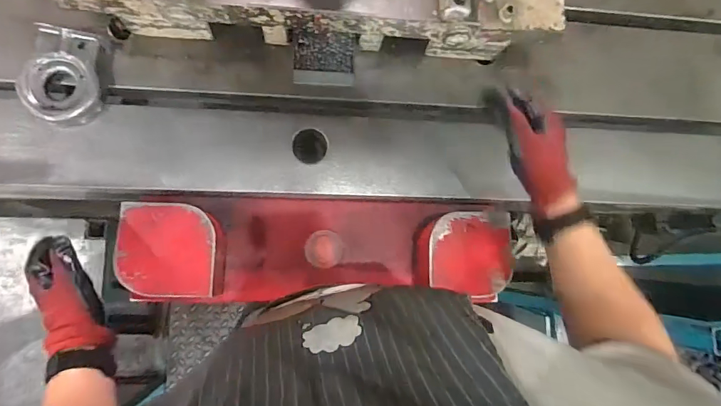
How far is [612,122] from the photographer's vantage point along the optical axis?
702 millimetres

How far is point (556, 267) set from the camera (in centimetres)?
47.3

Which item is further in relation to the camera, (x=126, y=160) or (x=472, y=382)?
(x=126, y=160)

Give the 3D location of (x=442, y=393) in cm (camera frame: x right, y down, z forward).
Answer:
(5.0, 11.6, 25.1)

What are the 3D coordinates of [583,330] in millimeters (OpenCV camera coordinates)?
(246, 141, 456)

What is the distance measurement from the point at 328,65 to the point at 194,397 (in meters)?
0.47

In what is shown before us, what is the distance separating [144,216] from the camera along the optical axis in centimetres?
53.2

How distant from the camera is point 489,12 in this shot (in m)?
0.55

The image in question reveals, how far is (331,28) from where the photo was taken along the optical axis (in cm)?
55.5

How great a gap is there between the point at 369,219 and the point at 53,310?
0.42m

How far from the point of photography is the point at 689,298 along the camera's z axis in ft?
4.91

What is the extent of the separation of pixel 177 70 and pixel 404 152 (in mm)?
348

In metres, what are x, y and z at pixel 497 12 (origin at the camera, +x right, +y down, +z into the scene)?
(0.183, -0.254, 0.552)

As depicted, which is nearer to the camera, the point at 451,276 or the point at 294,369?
the point at 294,369

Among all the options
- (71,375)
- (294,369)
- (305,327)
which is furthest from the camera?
(71,375)

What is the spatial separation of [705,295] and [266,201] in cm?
159.6

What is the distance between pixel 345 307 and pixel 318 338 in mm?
38

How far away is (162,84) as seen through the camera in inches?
23.01

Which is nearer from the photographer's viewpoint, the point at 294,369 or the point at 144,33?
the point at 294,369

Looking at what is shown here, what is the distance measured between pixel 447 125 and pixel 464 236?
16.3 cm

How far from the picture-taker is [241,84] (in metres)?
0.59

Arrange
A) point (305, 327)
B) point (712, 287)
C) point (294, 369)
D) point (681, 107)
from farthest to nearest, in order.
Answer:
point (712, 287) > point (681, 107) > point (305, 327) > point (294, 369)

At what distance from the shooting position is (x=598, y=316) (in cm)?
44.8
